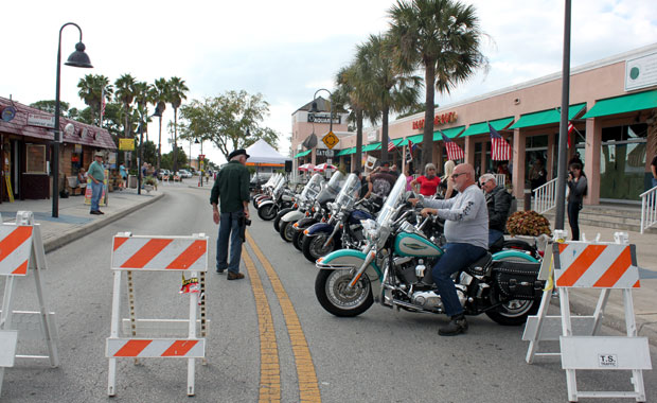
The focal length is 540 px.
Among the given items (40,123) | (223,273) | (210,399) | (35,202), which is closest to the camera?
(210,399)

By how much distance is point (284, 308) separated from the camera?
6543mm

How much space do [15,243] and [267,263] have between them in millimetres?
5741

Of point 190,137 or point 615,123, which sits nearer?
point 615,123

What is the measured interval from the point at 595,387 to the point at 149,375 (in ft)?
11.7

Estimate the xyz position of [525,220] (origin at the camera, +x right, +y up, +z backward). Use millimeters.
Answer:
(3506, -331, -9633)

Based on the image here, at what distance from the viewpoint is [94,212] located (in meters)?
17.5

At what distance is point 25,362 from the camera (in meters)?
4.51

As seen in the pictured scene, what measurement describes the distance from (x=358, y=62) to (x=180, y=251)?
27.1 meters

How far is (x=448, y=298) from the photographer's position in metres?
5.62

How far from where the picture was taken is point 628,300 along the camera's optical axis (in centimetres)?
434

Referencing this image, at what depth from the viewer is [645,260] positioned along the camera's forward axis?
10.0 meters

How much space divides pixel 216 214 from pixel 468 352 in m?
4.56

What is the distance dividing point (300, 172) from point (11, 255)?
56.1 m

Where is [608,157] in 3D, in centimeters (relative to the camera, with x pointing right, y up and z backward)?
(1027, 161, -1980)

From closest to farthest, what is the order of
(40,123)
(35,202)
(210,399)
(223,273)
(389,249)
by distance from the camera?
(210,399)
(389,249)
(223,273)
(40,123)
(35,202)

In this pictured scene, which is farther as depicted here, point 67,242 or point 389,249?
point 67,242

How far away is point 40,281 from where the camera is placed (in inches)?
172

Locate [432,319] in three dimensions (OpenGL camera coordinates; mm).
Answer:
(1219, -1380, -6309)

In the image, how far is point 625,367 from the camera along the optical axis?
4070 mm

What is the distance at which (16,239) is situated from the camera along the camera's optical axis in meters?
4.10

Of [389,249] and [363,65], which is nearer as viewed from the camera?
[389,249]

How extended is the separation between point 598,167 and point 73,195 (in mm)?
23233
